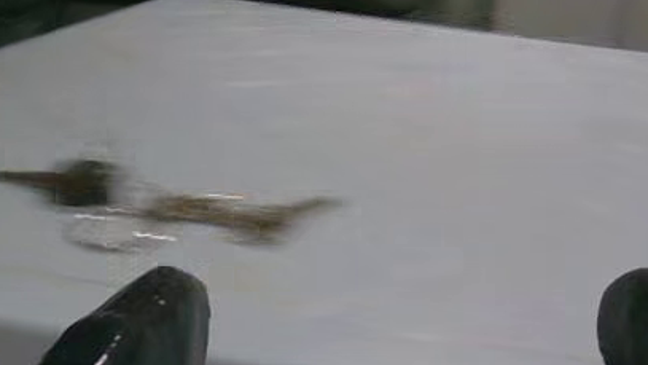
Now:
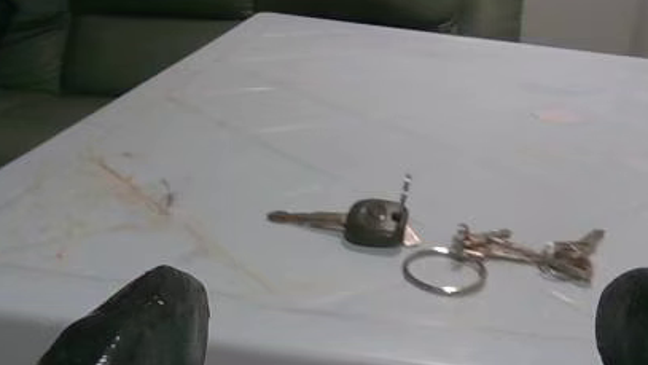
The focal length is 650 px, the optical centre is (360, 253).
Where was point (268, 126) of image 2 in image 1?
[67, 88]
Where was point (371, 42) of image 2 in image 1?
[269, 19]
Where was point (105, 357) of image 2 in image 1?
on the gripper
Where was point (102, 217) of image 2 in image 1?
out of view
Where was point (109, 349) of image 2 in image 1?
on the gripper
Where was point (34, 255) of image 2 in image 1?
out of view
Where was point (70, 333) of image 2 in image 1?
on the gripper
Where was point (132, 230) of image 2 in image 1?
out of view
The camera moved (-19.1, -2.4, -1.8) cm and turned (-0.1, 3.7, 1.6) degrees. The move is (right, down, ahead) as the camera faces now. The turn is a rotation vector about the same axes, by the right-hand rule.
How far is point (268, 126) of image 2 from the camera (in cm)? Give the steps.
In image 1: (67, 88)
Lens distortion: small
Corrected for the turn = (67, 88) rotated by (0.1, -3.7, -1.6) degrees = (10, 91)
Shift in x = 10 - 268 = -258 px
Pixels from centre = 10 - 360 = -350 px
Depth = (focal length × move right - pixels from centre × move ahead) / shift = (650 × (-19.1) - (-350) × (-1.8)) / (-258) = (-12415 - 630) / (-258) = -13045 / (-258) = 50.6 cm
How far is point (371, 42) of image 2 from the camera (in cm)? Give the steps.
In image 1: (269, 19)
Lens distortion: small
Corrected for the turn = (269, 19) rotated by (0.1, -3.7, -1.6) degrees = (219, 18)
Shift in x = 219 - 371 = -152 px
Pixels from centre = 219 - 360 = -141 px
Depth = (focal length × move right - pixels from centre × move ahead) / shift = (650 × (-19.1) - (-141) × (-1.8)) / (-152) = (-12415 - 253.8) / (-152) = -12668.8 / (-152) = 83.3 cm
